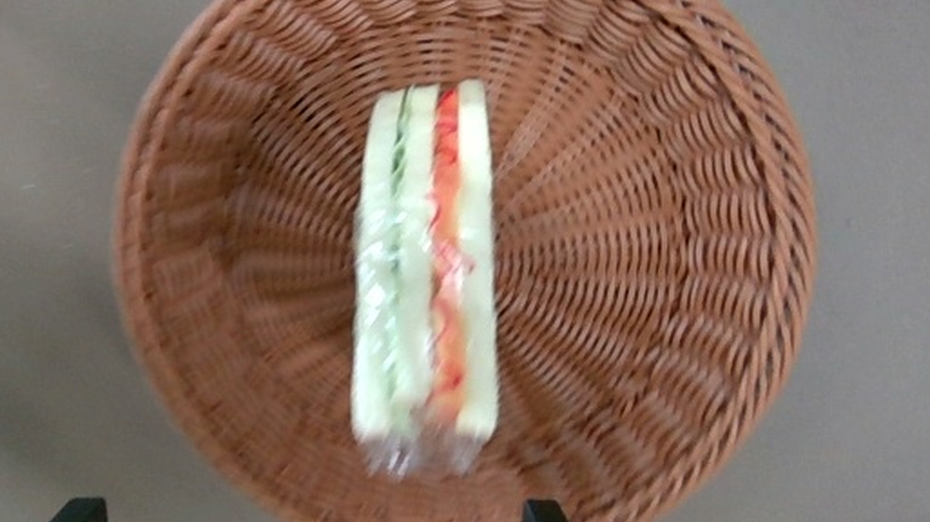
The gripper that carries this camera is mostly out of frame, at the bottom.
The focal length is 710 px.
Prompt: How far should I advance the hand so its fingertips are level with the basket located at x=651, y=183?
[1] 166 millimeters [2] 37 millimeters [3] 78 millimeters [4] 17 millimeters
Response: [1]

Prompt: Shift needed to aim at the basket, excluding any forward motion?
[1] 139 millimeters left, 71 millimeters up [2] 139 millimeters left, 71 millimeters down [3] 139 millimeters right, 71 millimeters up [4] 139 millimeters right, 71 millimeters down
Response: [3]

